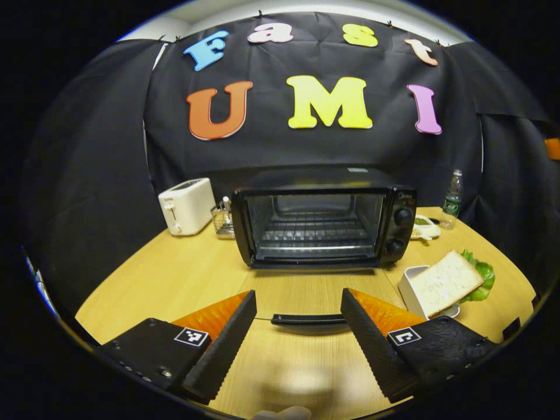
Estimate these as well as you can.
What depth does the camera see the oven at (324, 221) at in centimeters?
~44.5 centimeters.
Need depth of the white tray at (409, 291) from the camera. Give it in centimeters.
~21.2 centimeters.
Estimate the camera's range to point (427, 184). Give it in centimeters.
~59.9 centimeters.
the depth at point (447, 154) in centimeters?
~52.8 centimeters.
